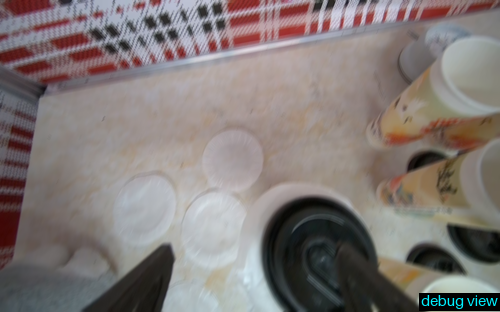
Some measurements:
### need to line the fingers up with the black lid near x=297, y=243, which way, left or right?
Right.

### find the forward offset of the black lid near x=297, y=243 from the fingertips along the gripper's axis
2.7 cm.

